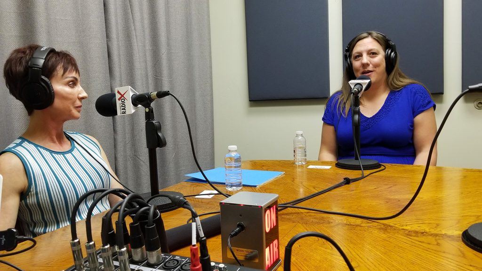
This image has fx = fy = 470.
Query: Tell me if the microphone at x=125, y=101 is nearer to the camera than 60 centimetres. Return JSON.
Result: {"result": false}
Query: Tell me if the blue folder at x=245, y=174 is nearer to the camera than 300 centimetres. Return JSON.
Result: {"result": true}
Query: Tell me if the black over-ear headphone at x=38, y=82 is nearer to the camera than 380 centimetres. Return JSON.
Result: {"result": true}
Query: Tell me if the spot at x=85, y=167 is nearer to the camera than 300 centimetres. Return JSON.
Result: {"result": true}
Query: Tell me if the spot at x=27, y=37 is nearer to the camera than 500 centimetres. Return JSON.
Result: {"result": true}
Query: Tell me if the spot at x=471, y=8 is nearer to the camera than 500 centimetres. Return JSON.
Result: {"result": true}
